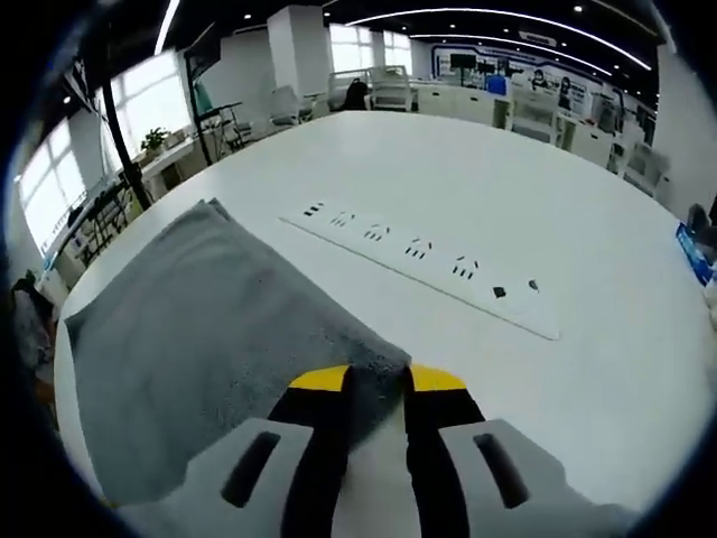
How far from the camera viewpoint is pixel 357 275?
0.18 metres

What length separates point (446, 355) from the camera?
0.432 feet

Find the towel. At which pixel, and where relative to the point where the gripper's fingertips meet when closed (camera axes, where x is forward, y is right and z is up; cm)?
(191, 325), offset (1.8, -15.8, 0.4)

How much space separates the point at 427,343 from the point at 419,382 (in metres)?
0.05

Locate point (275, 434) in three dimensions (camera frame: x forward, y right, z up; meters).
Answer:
(0.053, -0.029, -0.052)

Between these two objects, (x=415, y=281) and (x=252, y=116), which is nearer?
(x=415, y=281)

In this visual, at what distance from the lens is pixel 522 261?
17.9cm

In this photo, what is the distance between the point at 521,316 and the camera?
0.468 feet

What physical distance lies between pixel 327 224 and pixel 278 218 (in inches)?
2.64

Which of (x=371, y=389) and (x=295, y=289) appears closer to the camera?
(x=371, y=389)

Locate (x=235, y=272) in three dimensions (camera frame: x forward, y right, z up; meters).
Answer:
(0.190, -0.123, -0.010)

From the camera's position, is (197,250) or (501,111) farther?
(501,111)

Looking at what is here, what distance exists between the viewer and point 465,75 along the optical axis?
3.81 m

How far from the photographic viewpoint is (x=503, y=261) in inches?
7.14

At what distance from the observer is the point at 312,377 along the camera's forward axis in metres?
0.09

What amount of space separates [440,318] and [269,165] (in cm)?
41.4

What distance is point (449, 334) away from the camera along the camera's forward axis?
0.14 metres

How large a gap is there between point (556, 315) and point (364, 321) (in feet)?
0.48
